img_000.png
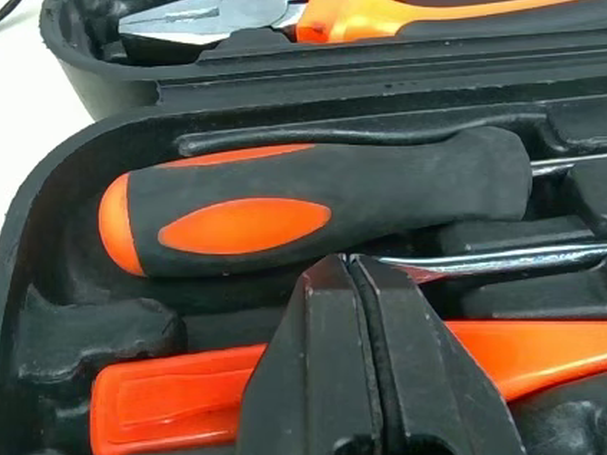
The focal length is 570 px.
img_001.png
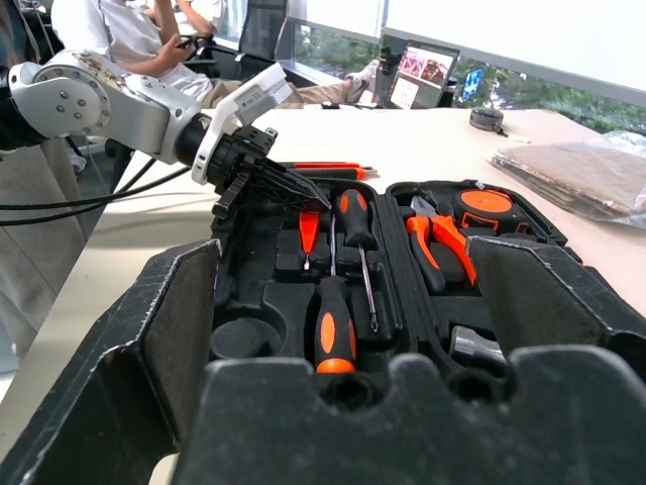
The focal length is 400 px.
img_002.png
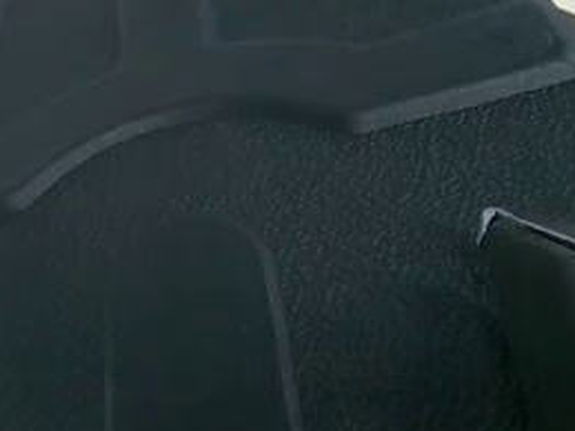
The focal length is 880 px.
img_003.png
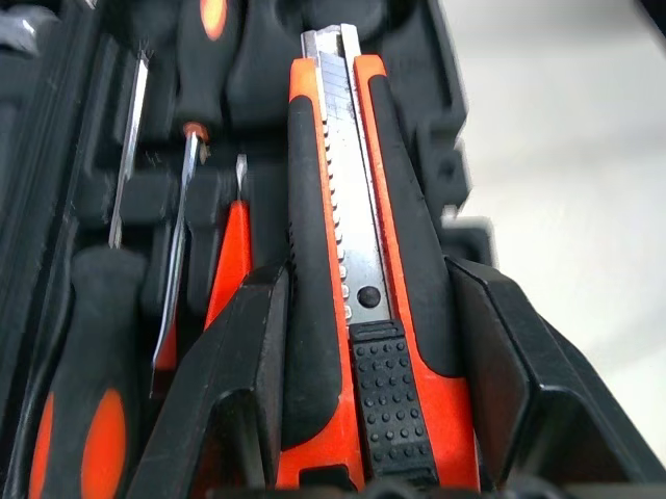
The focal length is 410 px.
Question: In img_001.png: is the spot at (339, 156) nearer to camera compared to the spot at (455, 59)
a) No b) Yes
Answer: b)

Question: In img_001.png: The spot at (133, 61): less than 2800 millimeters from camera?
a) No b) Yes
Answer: b)

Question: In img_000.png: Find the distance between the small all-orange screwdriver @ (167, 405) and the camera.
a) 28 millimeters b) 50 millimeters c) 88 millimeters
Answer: c)

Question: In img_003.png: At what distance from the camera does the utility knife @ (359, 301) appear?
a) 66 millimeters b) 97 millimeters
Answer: b)

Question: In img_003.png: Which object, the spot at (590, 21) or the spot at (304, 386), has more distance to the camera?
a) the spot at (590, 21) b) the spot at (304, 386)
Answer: a)

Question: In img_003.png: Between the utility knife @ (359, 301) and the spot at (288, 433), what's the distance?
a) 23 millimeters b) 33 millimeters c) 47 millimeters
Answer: b)

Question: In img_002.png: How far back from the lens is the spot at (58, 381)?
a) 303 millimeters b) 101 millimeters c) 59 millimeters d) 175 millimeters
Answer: b)

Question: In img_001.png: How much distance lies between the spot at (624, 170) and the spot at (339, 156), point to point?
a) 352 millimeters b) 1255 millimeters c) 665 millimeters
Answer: a)

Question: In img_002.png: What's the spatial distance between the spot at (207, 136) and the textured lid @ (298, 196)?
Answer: 19 millimeters

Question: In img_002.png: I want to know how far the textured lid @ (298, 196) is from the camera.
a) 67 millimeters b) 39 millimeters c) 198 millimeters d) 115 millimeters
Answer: d)

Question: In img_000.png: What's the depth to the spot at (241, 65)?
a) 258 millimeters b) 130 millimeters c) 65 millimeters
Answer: b)

